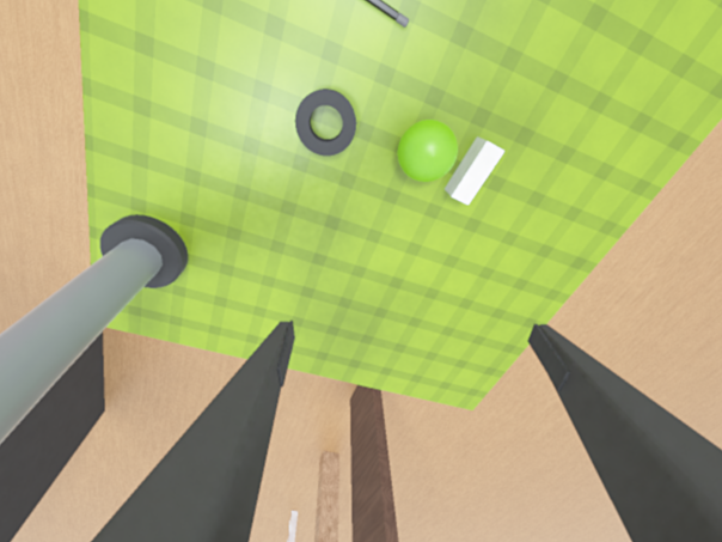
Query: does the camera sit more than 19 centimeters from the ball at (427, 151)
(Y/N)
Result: Y
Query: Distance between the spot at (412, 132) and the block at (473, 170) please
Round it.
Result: 8 centimeters
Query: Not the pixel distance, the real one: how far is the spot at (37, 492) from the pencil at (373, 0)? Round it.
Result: 230 centimeters
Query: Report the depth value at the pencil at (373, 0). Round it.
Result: 27 centimeters
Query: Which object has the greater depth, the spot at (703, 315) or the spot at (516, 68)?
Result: the spot at (703, 315)
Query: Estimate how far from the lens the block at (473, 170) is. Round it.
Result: 32 centimeters
